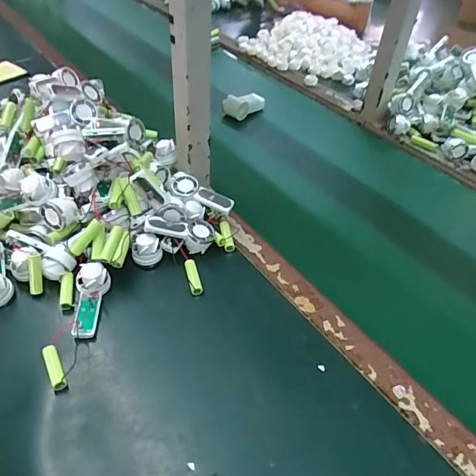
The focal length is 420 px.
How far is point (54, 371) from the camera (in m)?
0.44
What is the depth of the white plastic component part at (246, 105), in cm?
87.0
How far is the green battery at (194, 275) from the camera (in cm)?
54.2
